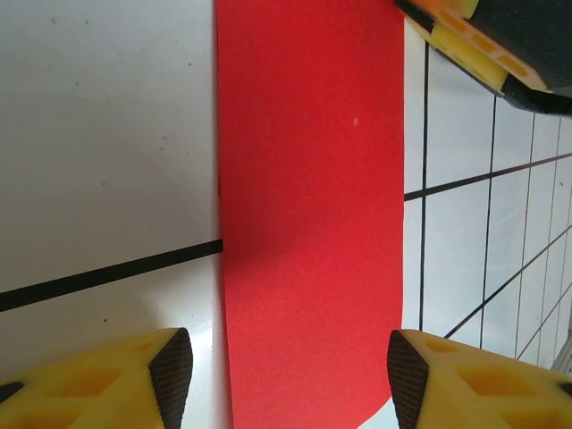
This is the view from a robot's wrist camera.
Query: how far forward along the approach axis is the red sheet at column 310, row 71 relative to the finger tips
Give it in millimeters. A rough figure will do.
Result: around 65mm
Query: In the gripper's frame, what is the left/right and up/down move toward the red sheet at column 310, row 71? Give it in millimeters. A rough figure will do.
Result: right: 7mm, then up: 63mm
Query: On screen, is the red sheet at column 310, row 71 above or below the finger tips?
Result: above
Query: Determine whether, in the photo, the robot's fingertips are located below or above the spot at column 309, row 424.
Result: above
